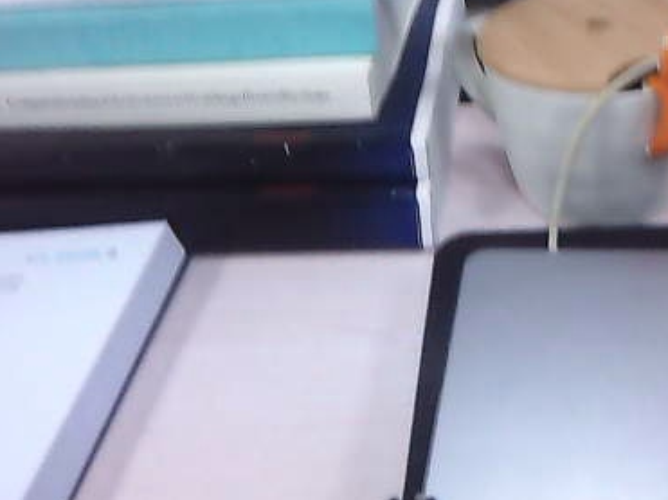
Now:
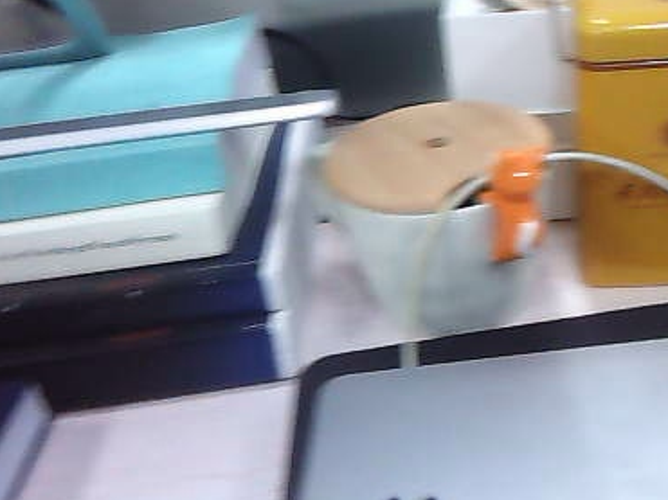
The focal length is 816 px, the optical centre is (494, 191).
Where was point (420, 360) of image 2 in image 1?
[566, 246]
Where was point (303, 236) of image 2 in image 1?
[447, 112]
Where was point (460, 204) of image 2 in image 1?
[622, 87]
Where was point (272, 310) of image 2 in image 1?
[415, 178]
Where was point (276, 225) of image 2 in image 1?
[424, 96]
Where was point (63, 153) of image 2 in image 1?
[224, 0]
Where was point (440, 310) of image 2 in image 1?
[585, 200]
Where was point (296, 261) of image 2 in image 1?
[439, 136]
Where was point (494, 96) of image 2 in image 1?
out of view
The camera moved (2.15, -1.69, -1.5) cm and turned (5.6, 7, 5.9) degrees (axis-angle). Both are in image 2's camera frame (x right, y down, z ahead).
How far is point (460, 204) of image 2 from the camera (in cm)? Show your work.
Match in image 1: (622, 87)
Lens distortion: small
Corrected for the turn = (622, 87) rotated by (-5.6, -7, -5.9) degrees = (514, 161)
Parallax in x = 514 − 460 = 54 px
Pixels from centre = 514 − 494 = 20 px
Depth = (focal length × move right − pixels from centre × move ahead) ÷ parallax = (816 × 2.15 − 20 × (-1.5)) ÷ 54 = (1754.4 − (-30)) ÷ 54 = 1784.4 ÷ 54 = 33.0 cm
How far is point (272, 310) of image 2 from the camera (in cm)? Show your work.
Match in image 1: (415, 178)
Lens distortion: small
Corrected for the turn = (415, 178) rotated by (-5.6, -7, -5.9) degrees = (315, 272)
Parallax in x = 315 − 272 = 43 px
Pixels from centre = 315 − 494 = -179 px
Depth = (focal length × move right − pixels from centre × move ahead) ÷ parallax = (816 × 2.15 − (-179) × (-1.5)) ÷ 43 = (1754.4 − 268.5) ÷ 43 = 1485.9 ÷ 43 = 34.6 cm
